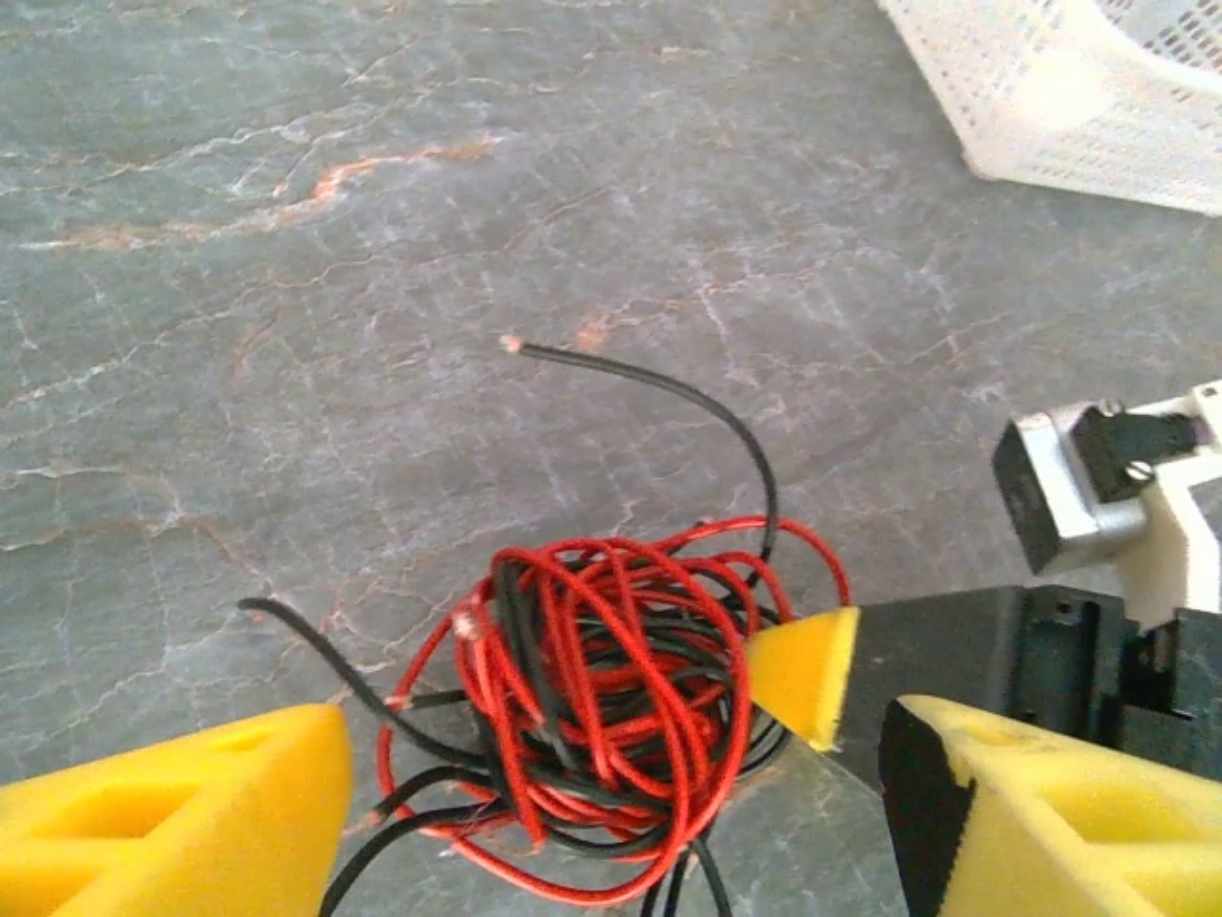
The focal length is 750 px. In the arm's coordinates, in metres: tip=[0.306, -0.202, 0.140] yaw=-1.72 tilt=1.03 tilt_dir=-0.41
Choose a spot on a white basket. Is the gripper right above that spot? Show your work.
White basket: at (1093, 96)
Going straight down, the gripper lands at: (436, 817)
Offset right in the image ≈ 0.283 m
Offset up in the image ≈ 0.332 m
Image right, in the arm's axes = (cos(yaw), sin(yaw)) = (cos(-1.72), sin(-1.72)) = (-0.149, -0.989)
Image up, in the arm's axes = (-sin(yaw), cos(yaw)) = (0.989, -0.149)
Move = offset right · image right + offset up · image up = 0.283 · (-0.149, -0.989) + 0.332 · (0.989, -0.149) = (0.286, -0.329) m
Goal = tip + move = (0.306, -0.202) + (0.286, -0.329) = (0.592, -0.531) m
Distance to move = √(0.286² + (-0.329)²) = 0.436 m
Lined up (within 0.02 m)? 0.436 ≥ 0.02, so no
